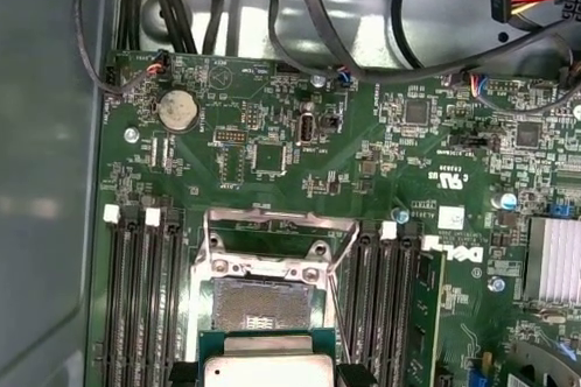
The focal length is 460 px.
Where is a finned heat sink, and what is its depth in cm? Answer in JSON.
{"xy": [566, 259], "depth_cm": 22.7}
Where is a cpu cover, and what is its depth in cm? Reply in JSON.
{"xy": [263, 218], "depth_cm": 23.9}
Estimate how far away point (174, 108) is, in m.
0.235
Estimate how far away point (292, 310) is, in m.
0.238
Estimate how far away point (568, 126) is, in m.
0.235
